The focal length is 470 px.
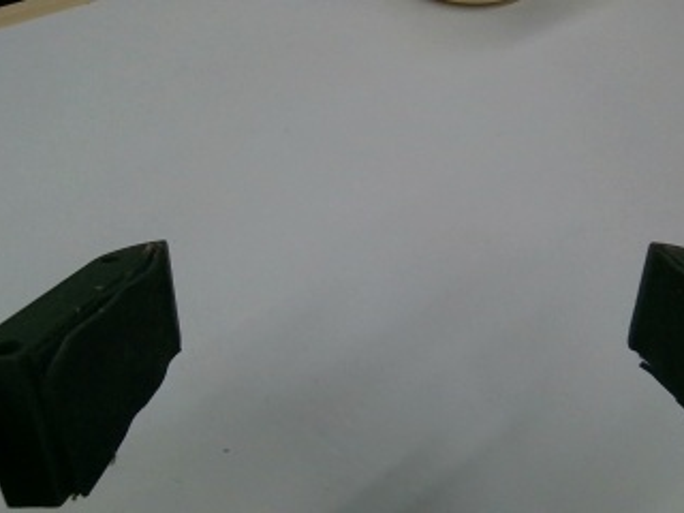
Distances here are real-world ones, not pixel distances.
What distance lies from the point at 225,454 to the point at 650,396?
14.0 cm

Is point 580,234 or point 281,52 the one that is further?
point 281,52

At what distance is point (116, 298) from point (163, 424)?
0.097m

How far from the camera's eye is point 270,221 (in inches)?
8.17

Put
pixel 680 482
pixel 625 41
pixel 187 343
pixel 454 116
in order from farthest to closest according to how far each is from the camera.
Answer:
pixel 625 41 → pixel 454 116 → pixel 187 343 → pixel 680 482

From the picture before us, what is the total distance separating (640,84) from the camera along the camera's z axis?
0.821 feet

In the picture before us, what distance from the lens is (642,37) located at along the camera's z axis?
28.0 cm

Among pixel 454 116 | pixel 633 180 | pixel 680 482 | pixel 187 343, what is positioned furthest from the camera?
pixel 454 116

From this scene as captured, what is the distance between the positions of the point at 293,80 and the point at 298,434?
0.204m

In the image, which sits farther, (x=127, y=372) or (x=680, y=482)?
(x=680, y=482)

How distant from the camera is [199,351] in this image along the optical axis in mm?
171

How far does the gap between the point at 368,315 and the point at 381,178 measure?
74 millimetres

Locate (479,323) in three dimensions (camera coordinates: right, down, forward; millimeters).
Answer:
(51, 25, 169)

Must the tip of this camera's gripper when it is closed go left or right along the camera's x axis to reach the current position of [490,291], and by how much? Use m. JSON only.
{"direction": "right", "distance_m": 0.041}

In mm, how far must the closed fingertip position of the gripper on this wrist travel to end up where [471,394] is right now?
62

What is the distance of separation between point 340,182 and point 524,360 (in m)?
0.113

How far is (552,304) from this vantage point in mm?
171

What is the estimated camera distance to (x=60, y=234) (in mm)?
213

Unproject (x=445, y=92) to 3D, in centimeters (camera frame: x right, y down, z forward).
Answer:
(5.9, -9.2, 25.8)

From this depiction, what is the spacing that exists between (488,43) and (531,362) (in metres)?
0.215

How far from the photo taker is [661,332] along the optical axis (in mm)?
80

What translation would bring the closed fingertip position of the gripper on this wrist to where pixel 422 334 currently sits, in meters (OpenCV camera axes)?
(0.012, 0.021, 0.056)

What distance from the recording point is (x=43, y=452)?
0.205ft

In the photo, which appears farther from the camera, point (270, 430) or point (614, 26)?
point (614, 26)

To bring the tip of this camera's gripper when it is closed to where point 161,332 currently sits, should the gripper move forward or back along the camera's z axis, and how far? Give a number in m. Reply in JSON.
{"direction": "back", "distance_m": 0.025}

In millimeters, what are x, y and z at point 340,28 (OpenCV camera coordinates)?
(0, -151, 308)

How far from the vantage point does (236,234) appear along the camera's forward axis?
0.673 ft
